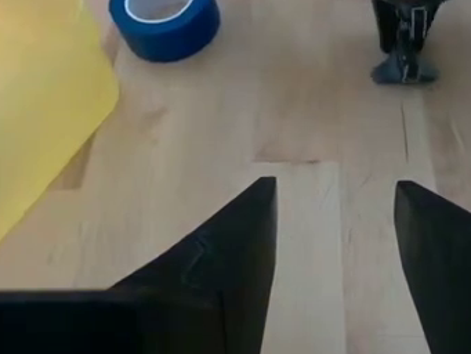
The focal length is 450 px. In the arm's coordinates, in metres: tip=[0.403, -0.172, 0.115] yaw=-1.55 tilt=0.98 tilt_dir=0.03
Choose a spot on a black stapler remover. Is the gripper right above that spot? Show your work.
Black stapler remover: pixel (405, 44)
Where the gripper would land: (324, 304)
Offset right in the picture: about 0.048 m
Offset up in the picture: about 0.125 m
Picture right, in the arm's axes = (cos(yaw), sin(yaw)) = (cos(-1.55), sin(-1.55)) = (0.021, -1.000)
Picture up, in the arm's axes = (-sin(yaw), cos(yaw)) = (1.000, 0.021)
Move = offset right * picture right + offset up * picture up = 0.048 * (0.021, -1.000) + 0.125 * (1.000, 0.021) = (0.126, -0.045) m
Goal = tip + move = (0.403, -0.172) + (0.126, -0.045) = (0.529, -0.217) m
Distance to move = sqrt(0.126^2 + (-0.045)^2) = 0.134 m
Lined up (within 0.02 m)? 0.134 >= 0.02, so no
